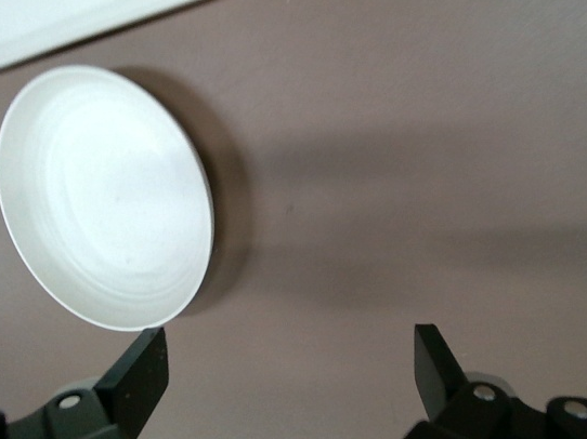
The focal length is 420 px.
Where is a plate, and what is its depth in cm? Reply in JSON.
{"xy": [100, 196], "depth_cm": 33.0}
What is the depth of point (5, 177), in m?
0.336
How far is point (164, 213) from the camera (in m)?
0.307
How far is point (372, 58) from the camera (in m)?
0.236
